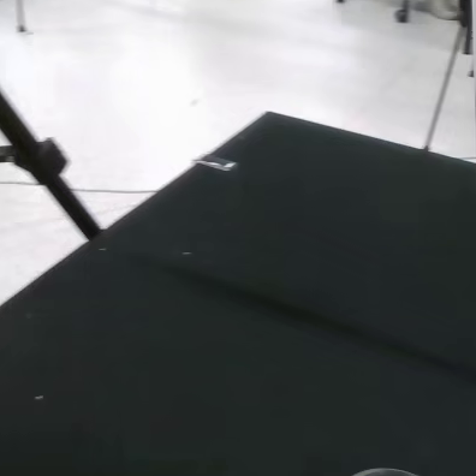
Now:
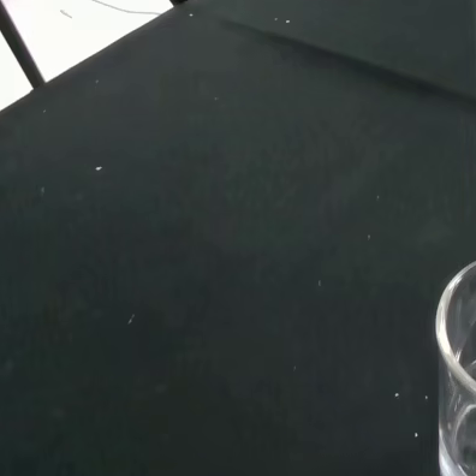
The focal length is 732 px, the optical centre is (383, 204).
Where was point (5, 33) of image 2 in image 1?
out of view
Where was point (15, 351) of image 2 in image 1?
out of view
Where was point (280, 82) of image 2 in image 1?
[182, 313]
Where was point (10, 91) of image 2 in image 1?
out of view
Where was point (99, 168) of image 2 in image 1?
[34, 401]
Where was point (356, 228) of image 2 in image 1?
[250, 443]
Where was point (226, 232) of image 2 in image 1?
[147, 453]
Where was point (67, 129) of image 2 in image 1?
[3, 364]
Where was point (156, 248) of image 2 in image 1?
[91, 471]
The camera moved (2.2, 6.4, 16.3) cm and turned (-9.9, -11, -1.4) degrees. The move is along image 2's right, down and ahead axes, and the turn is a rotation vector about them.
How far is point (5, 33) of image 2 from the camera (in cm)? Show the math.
In image 1: out of view, so can't triangulate
Depth by eye ≈ 106.6 cm
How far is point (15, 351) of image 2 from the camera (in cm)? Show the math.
In image 1: out of view, so can't triangulate
Depth by eye ≈ 35.4 cm
